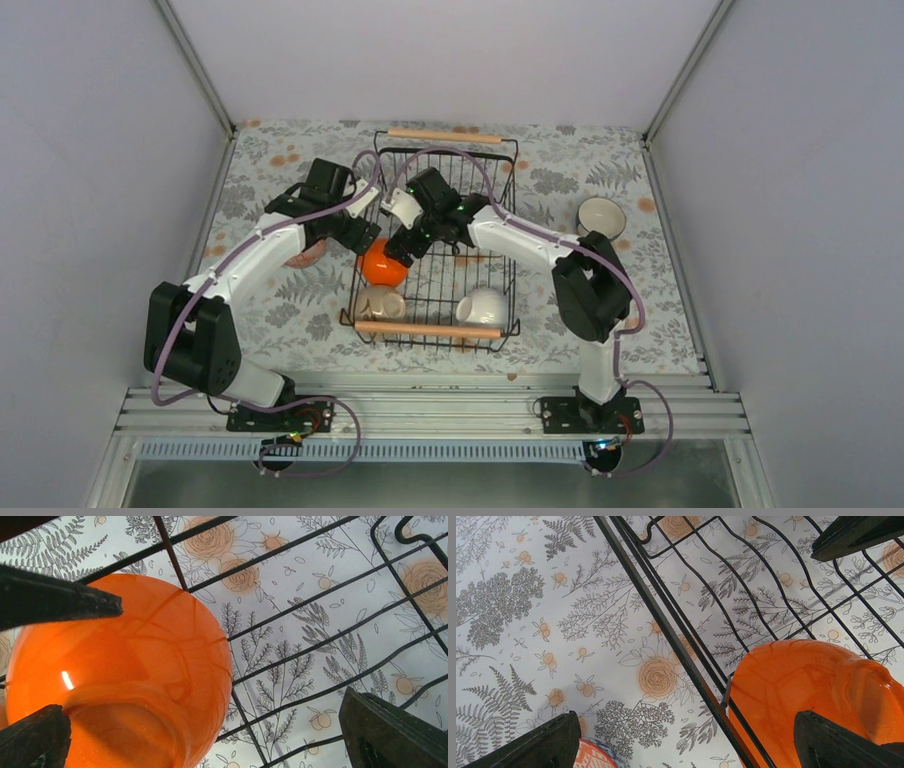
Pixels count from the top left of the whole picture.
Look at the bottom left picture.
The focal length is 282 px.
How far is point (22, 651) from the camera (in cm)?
11.3
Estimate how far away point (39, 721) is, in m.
0.078
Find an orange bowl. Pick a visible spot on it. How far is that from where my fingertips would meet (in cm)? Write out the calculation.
Where the fingertips would meet: pixel (203, 719), depth ~ 9.5 cm
Orange bowl: pixel (128, 662), depth ~ 10.3 cm
Forward = object depth - fingertip depth = 10.3 - 9.5 = 0.8 cm
Right of the fingertips ~ -2.7 cm
Down from the fingertips ~ -1.8 cm
Distance = sqrt(forward**2 + right**2 + down**2) = sqrt(0.8**2 + (-2.7)**2 + (-1.8)**2) = 3.3 cm
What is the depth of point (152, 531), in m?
0.232
